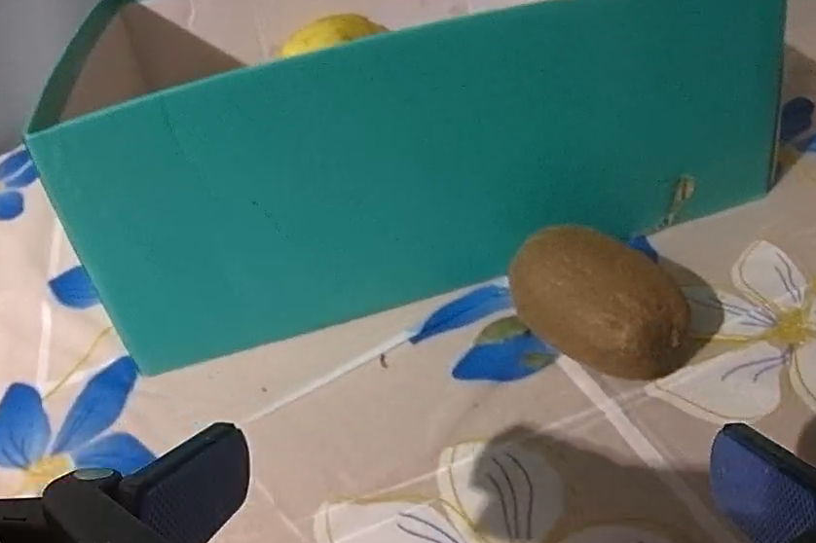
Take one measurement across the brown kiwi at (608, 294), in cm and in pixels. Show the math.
Actual size ≈ 4.2 cm
Opposite edges: (574, 360), (633, 248)
Size in the image = √((633 − 574)² + (360 − 248)²) = 127 px
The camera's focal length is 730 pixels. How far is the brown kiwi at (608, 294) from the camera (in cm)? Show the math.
Distance from the camera = focal length × actual size / size in the image = 730 × 4.2 / 127 = 24.1 cm
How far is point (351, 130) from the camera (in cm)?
23.2
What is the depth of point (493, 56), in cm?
23.3
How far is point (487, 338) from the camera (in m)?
0.26
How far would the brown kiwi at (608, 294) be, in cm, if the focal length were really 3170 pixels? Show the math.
Distance from the camera = focal length × actual size / size in the image = 3170 × 4.2 / 127 = 104.8 cm
